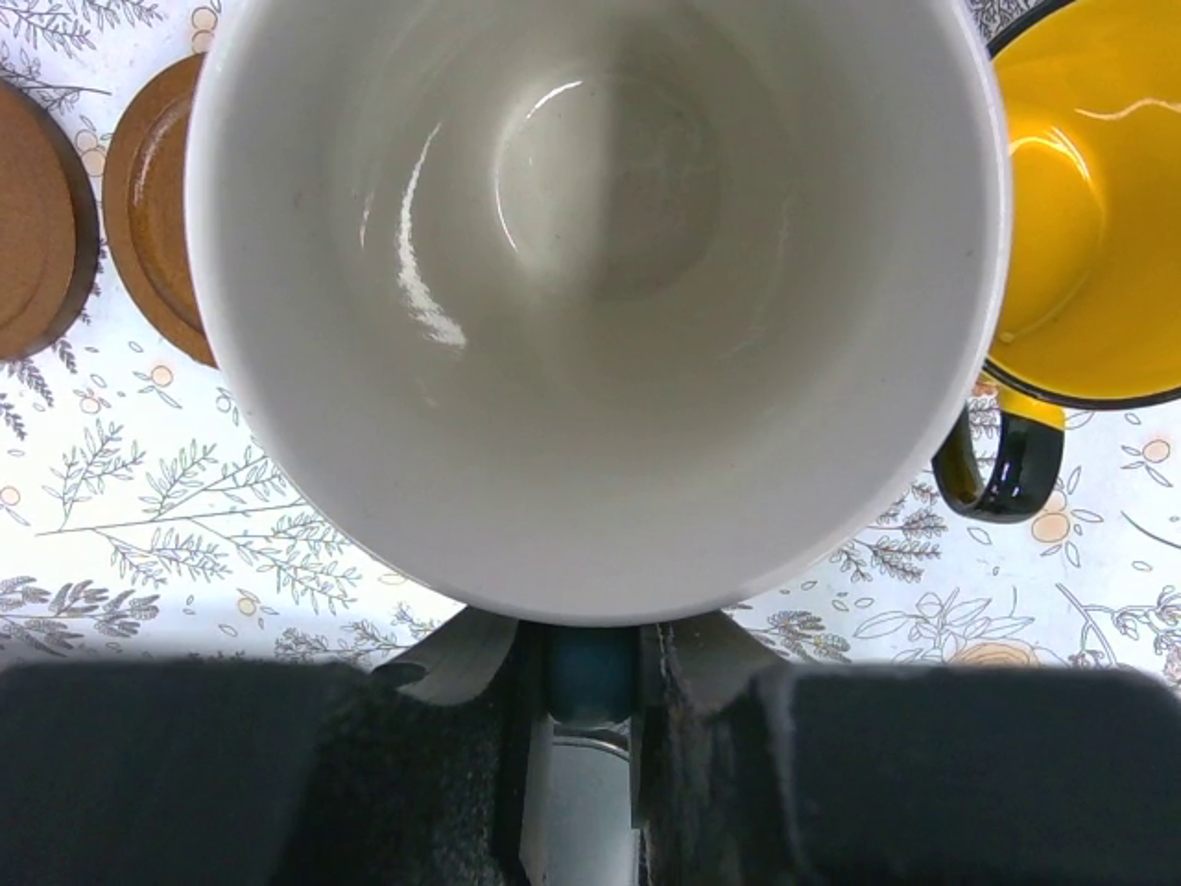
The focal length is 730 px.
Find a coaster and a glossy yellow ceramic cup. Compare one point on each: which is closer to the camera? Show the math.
Coaster: pixel (144, 157), depth ≈ 24.9 cm
Glossy yellow ceramic cup: pixel (1089, 69), depth ≈ 18.4 cm
Comparison: 18.4 < 24.9
Answer: glossy yellow ceramic cup
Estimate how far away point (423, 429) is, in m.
0.10
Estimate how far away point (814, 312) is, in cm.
9.4
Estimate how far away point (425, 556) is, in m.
0.08
